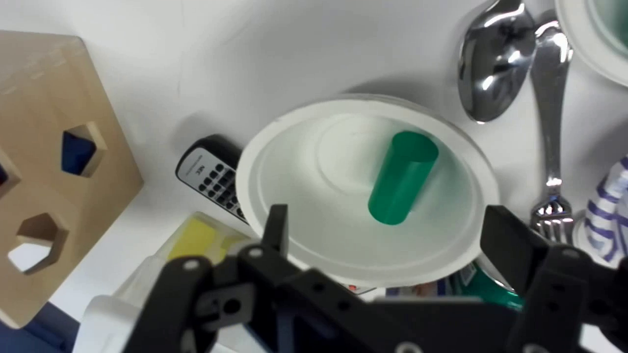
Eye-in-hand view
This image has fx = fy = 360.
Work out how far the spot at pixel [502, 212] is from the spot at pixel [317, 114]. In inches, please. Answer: about 3.7 in
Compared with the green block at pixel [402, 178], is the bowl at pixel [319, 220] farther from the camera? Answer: yes
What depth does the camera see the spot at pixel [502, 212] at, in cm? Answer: about 14.6 cm
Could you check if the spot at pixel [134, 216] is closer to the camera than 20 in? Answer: yes
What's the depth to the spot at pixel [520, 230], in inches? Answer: about 5.2 in
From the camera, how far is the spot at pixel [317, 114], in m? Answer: about 0.182 m
